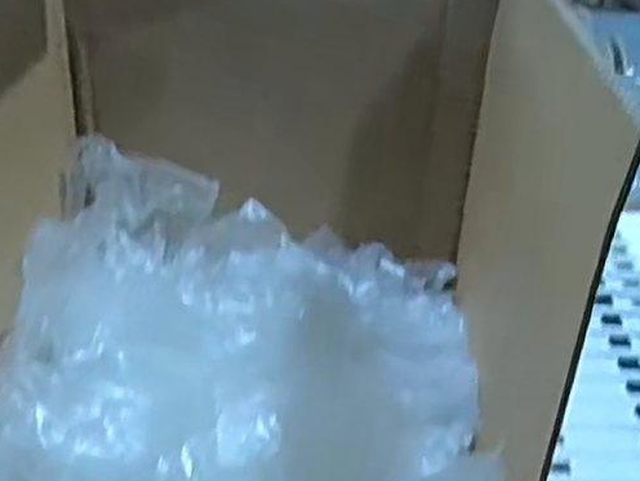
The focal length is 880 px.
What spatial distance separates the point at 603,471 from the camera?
1.447 feet

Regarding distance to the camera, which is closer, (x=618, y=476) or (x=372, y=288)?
(x=618, y=476)

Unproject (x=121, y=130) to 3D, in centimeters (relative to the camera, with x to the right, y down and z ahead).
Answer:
(-13.1, -7.2, 59.3)

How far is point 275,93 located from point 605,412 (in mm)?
298

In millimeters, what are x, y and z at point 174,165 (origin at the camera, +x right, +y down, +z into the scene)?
(-99, -51, 611)

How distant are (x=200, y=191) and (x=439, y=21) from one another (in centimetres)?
19.8

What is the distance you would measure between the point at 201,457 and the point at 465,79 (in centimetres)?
31.3

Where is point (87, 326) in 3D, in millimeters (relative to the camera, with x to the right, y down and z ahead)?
(-133, 50, 509)

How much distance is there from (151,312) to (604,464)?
26.8 cm

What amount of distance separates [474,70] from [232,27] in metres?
0.16

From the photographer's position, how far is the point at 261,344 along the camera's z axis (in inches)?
20.73

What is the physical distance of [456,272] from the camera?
0.65 m

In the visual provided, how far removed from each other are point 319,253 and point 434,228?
0.09 meters

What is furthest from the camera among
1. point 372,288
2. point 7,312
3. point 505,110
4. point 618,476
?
point 372,288

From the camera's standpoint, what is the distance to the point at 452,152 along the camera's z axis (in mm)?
621

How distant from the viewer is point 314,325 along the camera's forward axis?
55.4 centimetres

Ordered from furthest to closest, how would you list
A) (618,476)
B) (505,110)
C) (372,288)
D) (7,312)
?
1. (372,288)
2. (505,110)
3. (7,312)
4. (618,476)

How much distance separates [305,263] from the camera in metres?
0.63

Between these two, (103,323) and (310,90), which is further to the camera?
(310,90)

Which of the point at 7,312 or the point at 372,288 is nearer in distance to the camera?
the point at 7,312

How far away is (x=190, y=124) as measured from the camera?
59.9cm

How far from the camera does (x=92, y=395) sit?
0.46 meters

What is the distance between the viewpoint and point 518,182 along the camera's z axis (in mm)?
562
